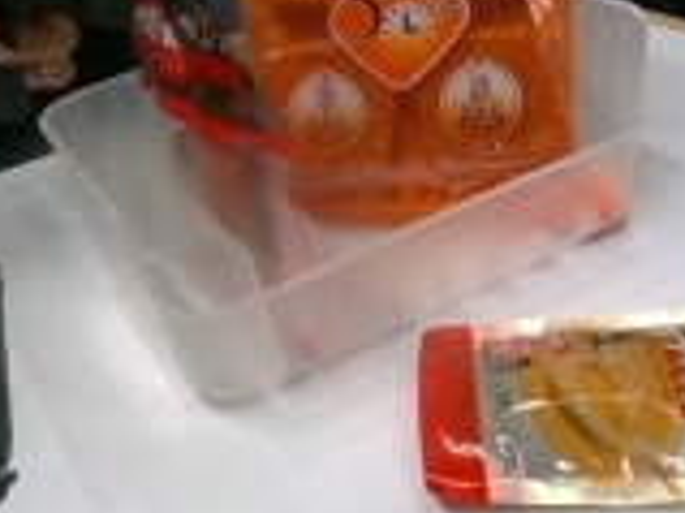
I'd like to know how much farther the surface at x=312, y=23 is than the surface at x=536, y=476 from where the camera is.
Relative to the camera, the surface at x=312, y=23 is deeper than the surface at x=536, y=476 by 12.5 centimeters.

